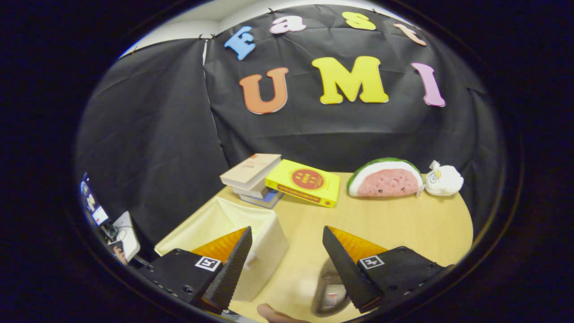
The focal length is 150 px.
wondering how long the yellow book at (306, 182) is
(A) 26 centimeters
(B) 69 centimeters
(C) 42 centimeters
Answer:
A
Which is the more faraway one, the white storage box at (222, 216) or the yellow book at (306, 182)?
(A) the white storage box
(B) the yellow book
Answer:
B
